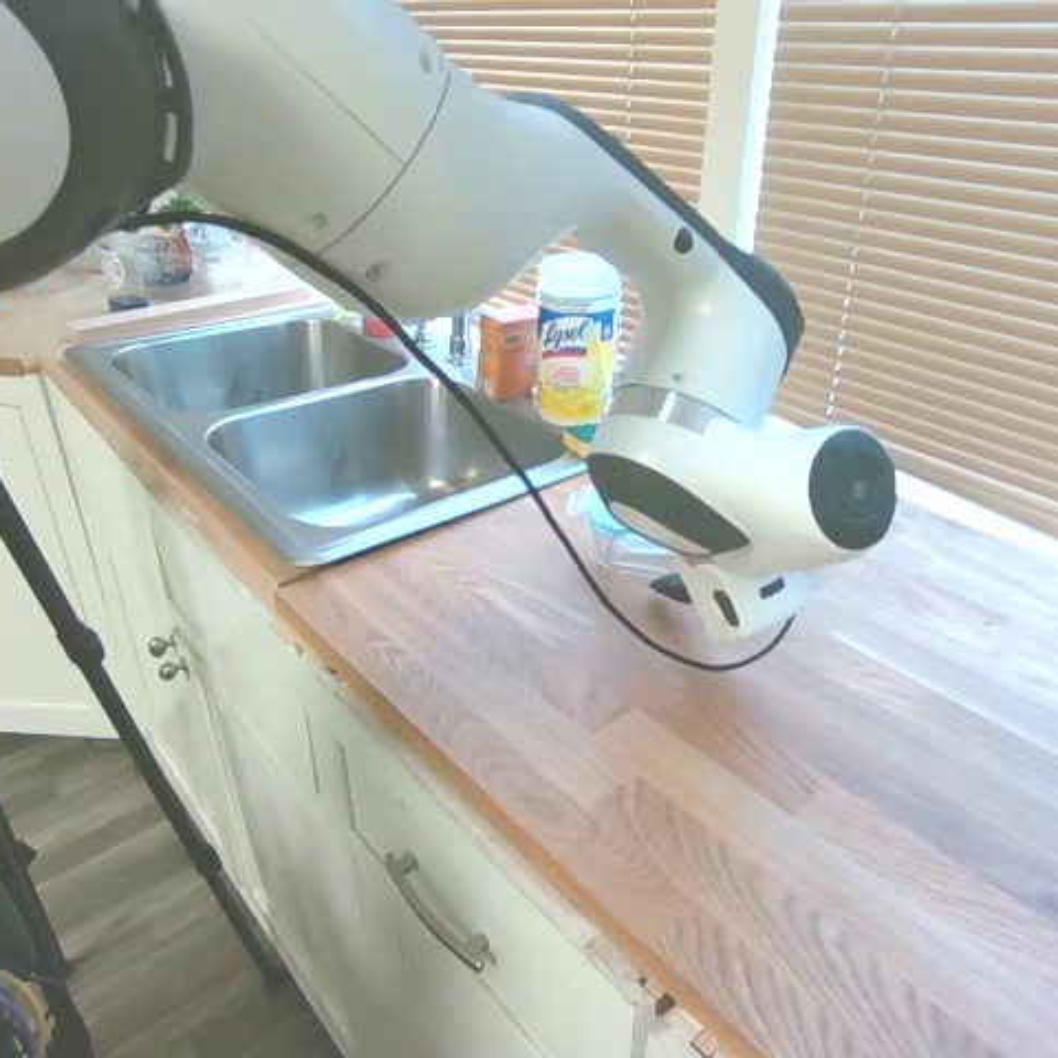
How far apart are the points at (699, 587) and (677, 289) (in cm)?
26.2
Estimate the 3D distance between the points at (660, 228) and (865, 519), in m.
0.194
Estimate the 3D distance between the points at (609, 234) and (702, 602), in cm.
33.0
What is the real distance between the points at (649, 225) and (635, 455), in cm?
12.3
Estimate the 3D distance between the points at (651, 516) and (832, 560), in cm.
10.7
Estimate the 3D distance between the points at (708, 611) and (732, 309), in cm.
26.9
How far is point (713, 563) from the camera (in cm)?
60.0
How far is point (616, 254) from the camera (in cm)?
49.1
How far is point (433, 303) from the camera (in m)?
0.367
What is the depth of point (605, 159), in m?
0.422
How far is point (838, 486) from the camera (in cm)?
47.7
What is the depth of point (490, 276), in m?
0.369
